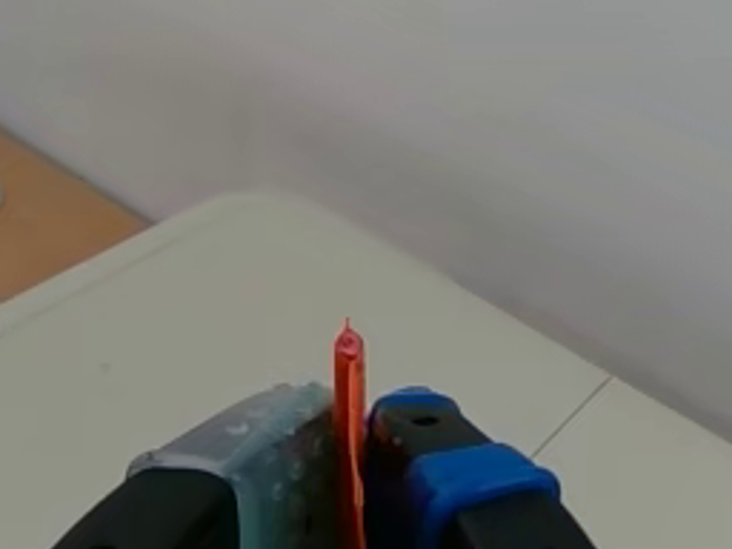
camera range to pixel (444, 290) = 687 millimeters
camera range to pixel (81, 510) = 519 millimeters
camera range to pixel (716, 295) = 732 millimeters
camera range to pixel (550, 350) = 654 millimeters
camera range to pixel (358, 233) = 721 millimeters
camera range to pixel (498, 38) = 751 millimeters
